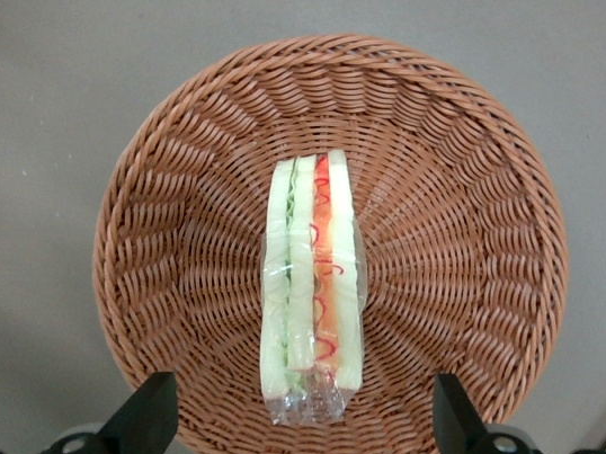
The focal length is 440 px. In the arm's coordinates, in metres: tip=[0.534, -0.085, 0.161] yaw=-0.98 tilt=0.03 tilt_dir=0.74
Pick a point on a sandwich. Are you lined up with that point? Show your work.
Sandwich: pixel (312, 282)
Where the gripper would land: (314, 340)
Gap right in the image ≈ -0.001 m
Gap up in the image ≈ 0.025 m
Image right, in the arm's axes = (cos(yaw), sin(yaw)) = (cos(-0.98), sin(-0.98)) = (0.557, -0.830)
Image up, in the arm's axes = (-sin(yaw), cos(yaw)) = (0.830, 0.557)
Move = gap right · image right + gap up · image up = -0.001 · (0.557, -0.830) + 0.025 · (0.830, 0.557) = (0.020, 0.015) m
Target = tip + move = (0.534, -0.085) + (0.020, 0.015) = (0.554, -0.070) m
Length of the move = √(0.020² + 0.015²) = 0.025 m
Lined up (within 0.02 m)? 0.025 ≥ 0.02, so no
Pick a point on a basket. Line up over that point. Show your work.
Basket: pixel (462, 223)
Where the gripper would land: (314, 340)
Gap right in the image ≈ 0.097 m
Gap up in the image ≈ 0.043 m
Image right, in the arm's axes = (cos(yaw), sin(yaw)) = (cos(-0.98), sin(-0.98)) = (0.557, -0.830)
Image up, in the arm's axes = (-sin(yaw), cos(yaw)) = (0.830, 0.557)
Move = gap right · image right + gap up · image up = 0.097 · (0.557, -0.830) + 0.043 · (0.830, 0.557) = (0.090, -0.057) m
Target = tip + move = (0.534, -0.085) + (0.090, -0.057) = (0.624, -0.142) m
Length of the move = √(0.090² + (-0.057)²) = 0.107 m
Lined up to begin with (within 0.02 m)? 0.107 ≥ 0.02, so no
